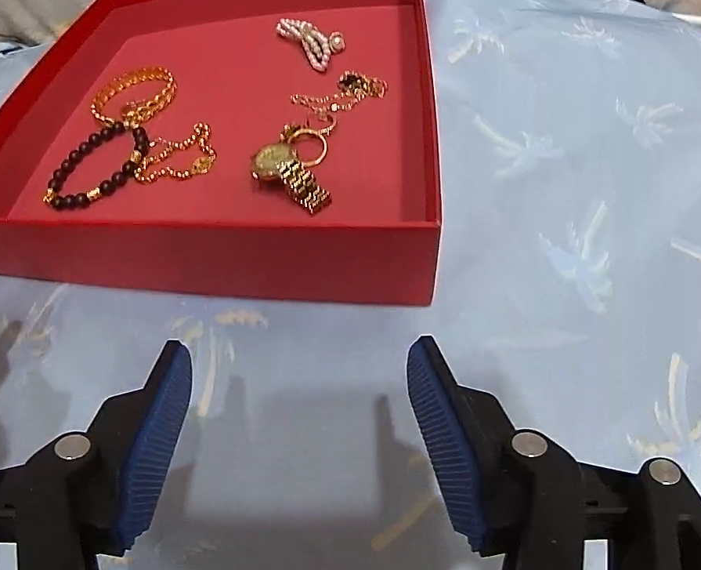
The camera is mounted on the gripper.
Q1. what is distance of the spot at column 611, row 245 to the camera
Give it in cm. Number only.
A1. 19.2

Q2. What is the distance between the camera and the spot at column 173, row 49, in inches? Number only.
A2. 12.1

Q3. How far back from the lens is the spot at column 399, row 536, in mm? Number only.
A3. 131

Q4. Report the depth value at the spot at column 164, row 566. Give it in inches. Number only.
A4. 4.9

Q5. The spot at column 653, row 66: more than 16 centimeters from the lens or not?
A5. yes

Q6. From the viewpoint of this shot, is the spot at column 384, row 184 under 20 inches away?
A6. yes

